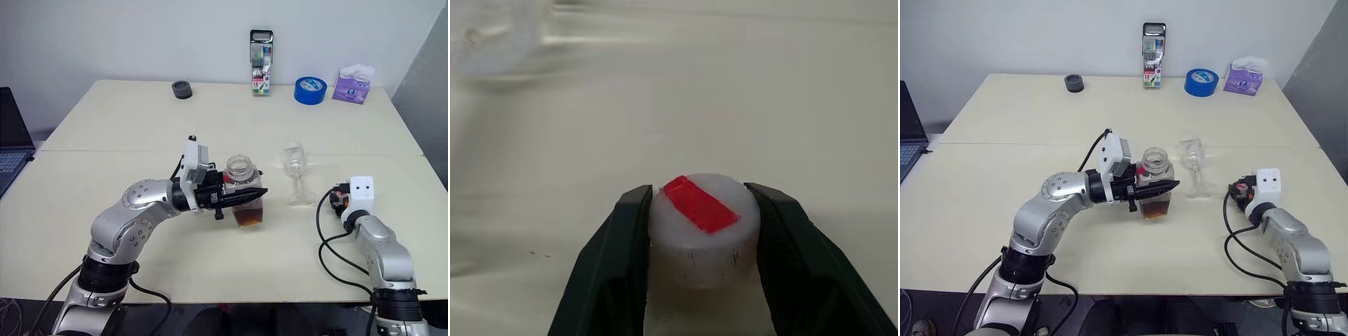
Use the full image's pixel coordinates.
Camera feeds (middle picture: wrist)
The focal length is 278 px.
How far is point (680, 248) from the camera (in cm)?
7.5
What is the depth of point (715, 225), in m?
0.076
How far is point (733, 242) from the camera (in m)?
0.074
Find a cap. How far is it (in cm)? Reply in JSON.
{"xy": [703, 227], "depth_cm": 7.6}
